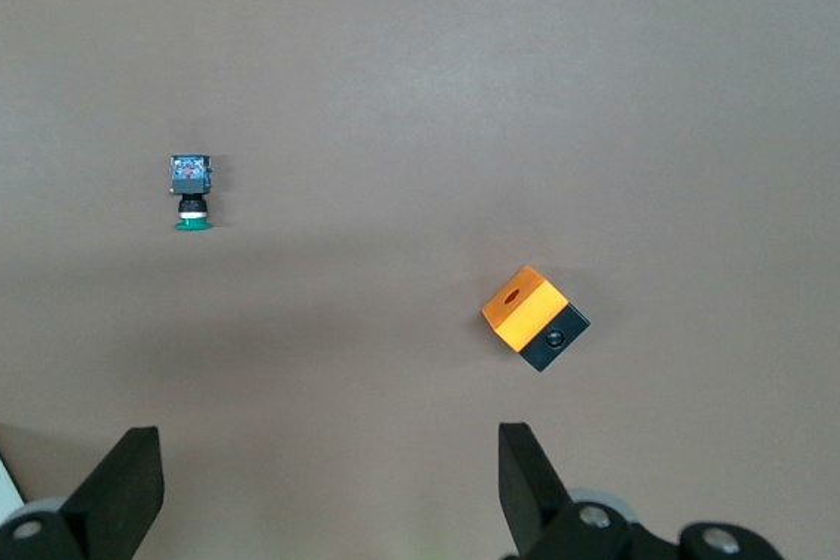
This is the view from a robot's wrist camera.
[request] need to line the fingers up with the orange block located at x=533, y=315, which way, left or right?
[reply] right
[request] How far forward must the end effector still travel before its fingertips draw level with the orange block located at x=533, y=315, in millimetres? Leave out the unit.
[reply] 388
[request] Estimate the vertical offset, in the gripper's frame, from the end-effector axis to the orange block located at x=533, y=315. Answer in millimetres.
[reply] 74 down
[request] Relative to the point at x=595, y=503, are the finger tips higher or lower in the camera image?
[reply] higher
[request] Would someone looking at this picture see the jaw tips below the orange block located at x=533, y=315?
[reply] yes
